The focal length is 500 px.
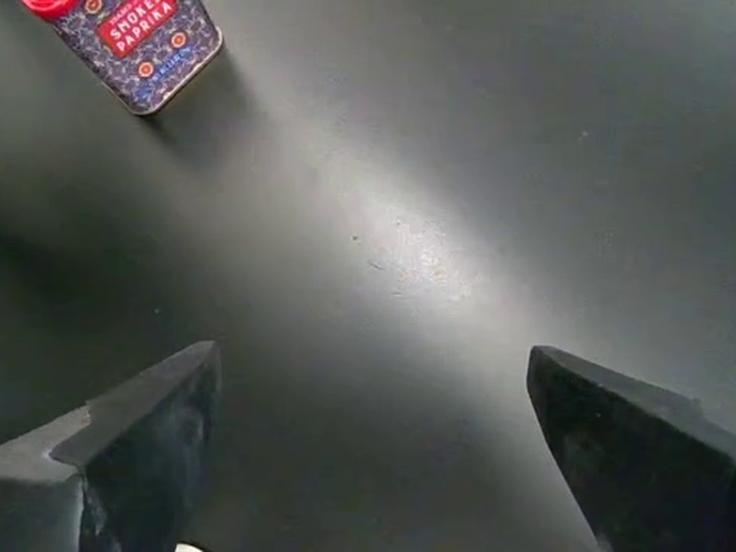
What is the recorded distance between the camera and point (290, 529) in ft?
0.690

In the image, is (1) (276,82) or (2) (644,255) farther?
(1) (276,82)

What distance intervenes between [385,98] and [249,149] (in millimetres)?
74

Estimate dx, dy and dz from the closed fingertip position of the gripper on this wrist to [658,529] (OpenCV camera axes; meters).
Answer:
(0.040, 0.017, -0.036)

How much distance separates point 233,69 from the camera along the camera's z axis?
26.1 centimetres

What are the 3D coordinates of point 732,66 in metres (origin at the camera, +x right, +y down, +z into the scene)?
(0.166, -0.096, 0.241)

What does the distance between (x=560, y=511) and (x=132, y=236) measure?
23.4 centimetres

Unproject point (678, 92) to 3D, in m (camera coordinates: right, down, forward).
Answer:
(0.143, -0.085, 0.240)

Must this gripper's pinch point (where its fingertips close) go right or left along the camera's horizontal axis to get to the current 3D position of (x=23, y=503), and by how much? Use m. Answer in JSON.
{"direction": "left", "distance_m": 0.035}

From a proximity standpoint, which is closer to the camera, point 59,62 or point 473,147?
point 473,147

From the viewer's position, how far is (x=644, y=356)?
0.711ft

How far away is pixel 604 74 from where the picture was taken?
24.5cm

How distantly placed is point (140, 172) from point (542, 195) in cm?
20.2

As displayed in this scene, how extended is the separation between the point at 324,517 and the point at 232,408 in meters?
0.062

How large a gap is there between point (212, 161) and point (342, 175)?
6.9 cm

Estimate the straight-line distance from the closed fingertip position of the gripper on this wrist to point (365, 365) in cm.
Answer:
11.6

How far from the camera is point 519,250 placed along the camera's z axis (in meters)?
0.230

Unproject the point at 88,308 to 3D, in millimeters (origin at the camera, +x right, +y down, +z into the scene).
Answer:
(-142, 17, 238)

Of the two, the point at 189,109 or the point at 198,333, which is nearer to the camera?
the point at 198,333

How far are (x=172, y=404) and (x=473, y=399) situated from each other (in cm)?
16.1

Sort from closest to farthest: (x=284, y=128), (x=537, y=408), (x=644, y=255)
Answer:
(x=537, y=408)
(x=644, y=255)
(x=284, y=128)

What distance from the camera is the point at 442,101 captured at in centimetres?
24.8

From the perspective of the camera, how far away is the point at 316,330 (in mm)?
228

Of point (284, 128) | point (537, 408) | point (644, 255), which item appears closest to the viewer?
point (537, 408)

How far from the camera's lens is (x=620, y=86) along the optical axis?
9.57 inches

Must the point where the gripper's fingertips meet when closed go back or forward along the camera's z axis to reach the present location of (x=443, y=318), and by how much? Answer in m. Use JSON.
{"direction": "forward", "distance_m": 0.116}

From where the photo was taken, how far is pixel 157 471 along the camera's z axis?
0.246 feet
